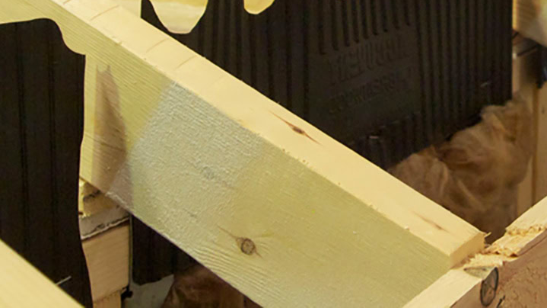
The z-distance from the camera to the surface at (437,231) is 1.056 m.
The z-distance from the camera to the corrugated black baffle located at (368,55) is 1.509 m.
The z-distance from the camera to the surface at (386,184) is 1.089 m.
The z-distance from the camera to the surface at (99,166) is 1.195 m.
The z-distance from the camera to the surface at (119,113) is 1.170 m.
The vector from the corrugated black baffle located at (368,55) to the surface at (386,184) has a length of 0.434 m.
